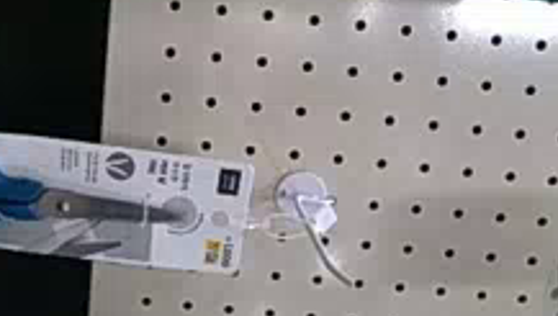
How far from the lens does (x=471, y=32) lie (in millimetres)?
356

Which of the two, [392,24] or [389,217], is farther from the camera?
[389,217]

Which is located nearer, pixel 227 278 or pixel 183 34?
pixel 183 34

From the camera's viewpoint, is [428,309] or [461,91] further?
[428,309]

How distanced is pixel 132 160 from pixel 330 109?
0.418ft

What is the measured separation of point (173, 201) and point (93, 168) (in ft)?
0.162

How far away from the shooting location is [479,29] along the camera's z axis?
35.7 centimetres

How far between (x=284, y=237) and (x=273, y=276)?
0.100 feet

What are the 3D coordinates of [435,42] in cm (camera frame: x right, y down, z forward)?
(9.3, -7.1, 35.5)

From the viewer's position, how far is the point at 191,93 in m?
0.338

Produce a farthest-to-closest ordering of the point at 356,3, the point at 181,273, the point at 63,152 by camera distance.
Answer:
the point at 181,273 > the point at 356,3 > the point at 63,152

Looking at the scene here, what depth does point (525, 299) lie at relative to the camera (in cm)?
41.6

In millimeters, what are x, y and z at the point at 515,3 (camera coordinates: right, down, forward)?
(139, -93, 356)

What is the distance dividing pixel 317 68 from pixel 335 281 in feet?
0.477

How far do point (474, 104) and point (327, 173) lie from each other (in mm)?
100

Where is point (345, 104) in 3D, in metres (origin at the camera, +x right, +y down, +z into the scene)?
(0.040, -0.034, 0.356)

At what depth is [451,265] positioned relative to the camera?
400 millimetres

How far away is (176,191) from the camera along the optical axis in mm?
316

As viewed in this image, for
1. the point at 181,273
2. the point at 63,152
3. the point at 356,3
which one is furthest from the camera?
the point at 181,273

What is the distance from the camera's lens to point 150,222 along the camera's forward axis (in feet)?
1.051

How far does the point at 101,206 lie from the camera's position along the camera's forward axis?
0.311m

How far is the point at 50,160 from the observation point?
300 mm

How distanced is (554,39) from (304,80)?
6.03 inches
